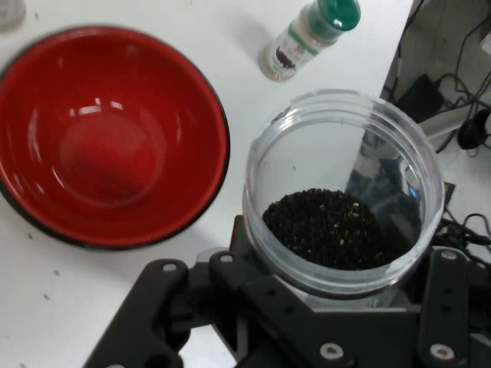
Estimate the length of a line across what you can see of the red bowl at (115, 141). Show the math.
True size ≈ 15.0 cm
Edges: (114, 27), (114, 248)
Apparent size = 248 - 27 = 221 px
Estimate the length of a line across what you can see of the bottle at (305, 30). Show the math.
True size ≈ 3.2 cm
Edges: (296, 18), (321, 50)
Apparent size = sqrt((321 - 296)^2 + (50 - 18)^2) = 41 px
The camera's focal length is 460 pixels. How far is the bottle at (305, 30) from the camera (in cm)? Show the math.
Distance = focal length * true size / apparent size = 460 * 3.2 / 41 = 35.9 cm
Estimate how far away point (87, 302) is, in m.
0.333
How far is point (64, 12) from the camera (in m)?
0.369
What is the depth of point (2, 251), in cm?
31.7
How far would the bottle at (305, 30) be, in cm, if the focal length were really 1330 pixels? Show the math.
Distance = focal length * true size / apparent size = 1330 * 3.2 / 41 = 103.8 cm
